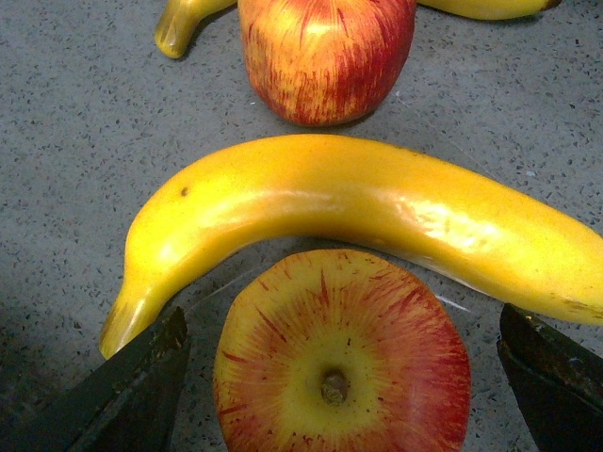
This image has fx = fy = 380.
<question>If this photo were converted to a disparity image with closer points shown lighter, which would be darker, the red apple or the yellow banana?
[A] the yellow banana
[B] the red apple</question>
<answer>A</answer>
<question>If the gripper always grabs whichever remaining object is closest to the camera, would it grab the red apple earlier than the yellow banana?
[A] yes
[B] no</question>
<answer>A</answer>
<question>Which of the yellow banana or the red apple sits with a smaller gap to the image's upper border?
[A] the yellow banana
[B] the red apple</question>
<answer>A</answer>
